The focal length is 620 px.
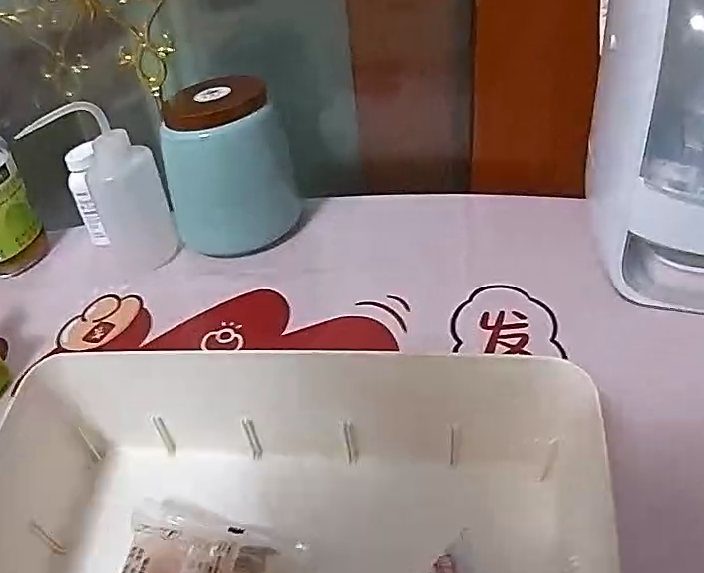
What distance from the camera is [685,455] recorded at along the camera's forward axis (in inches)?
13.05

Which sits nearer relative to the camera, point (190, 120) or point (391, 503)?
point (391, 503)

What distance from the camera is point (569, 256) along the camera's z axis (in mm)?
490

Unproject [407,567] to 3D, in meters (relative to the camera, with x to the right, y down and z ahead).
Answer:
(0.029, 0.147, 0.295)

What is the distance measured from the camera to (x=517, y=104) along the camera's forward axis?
534 mm

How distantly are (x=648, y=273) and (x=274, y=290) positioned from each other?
0.943ft

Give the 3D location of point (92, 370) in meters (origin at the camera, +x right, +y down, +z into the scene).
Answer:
(-0.152, 0.042, 0.333)

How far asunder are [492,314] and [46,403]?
31.0 cm

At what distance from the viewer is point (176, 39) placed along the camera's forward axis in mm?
533

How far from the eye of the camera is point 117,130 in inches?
18.93

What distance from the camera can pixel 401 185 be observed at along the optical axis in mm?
628

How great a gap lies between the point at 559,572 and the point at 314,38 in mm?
482

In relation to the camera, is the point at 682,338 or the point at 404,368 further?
the point at 682,338

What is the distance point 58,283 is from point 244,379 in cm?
32.7

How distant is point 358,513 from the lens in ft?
1.063

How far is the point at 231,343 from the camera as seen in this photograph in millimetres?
446

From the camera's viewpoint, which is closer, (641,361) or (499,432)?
(499,432)

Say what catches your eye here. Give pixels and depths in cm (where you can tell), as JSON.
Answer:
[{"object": "white tray", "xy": [300, 383], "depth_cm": 31.7}, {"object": "clear cracker pack", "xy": [190, 558]}, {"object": "teal canister", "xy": [230, 169], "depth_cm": 48.0}]
